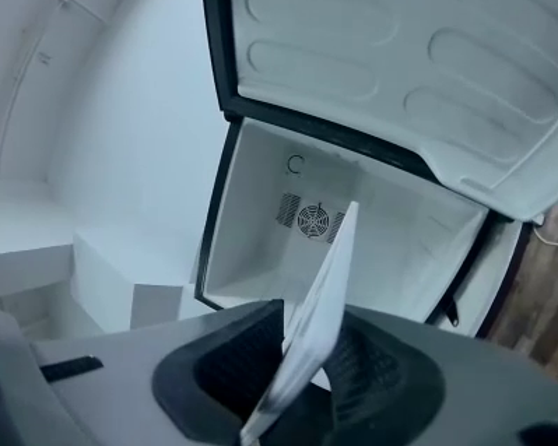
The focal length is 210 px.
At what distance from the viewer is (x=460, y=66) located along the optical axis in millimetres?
109

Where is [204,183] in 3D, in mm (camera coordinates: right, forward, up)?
(-296, 813, 152)

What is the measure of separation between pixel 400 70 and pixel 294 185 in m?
0.377

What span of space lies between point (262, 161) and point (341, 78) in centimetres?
25.0

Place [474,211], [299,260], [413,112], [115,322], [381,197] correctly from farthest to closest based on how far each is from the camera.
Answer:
[115,322] > [299,260] > [381,197] > [474,211] > [413,112]

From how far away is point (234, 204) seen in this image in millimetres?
382

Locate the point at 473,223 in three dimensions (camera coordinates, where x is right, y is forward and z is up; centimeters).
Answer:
(28.6, 24.1, -0.6)

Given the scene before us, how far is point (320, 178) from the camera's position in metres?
0.484

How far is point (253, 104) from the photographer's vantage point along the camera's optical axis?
0.772ft

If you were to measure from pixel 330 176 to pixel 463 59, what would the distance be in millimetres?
374

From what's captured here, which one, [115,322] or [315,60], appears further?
[115,322]

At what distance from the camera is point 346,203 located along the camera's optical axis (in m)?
0.482

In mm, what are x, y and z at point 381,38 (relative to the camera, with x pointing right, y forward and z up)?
(84, 126, 154)

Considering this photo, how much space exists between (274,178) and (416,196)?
0.336 m

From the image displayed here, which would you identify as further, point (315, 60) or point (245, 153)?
point (245, 153)

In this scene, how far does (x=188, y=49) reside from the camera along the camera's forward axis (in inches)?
31.73

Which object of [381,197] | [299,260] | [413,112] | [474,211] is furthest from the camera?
[299,260]

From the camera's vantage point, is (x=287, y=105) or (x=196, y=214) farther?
(x=196, y=214)

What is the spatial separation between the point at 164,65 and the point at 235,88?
1030mm

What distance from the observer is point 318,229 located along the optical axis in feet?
1.691

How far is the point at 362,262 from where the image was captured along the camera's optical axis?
19.77 inches

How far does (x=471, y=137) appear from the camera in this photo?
0.492 ft

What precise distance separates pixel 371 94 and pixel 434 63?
0.214ft
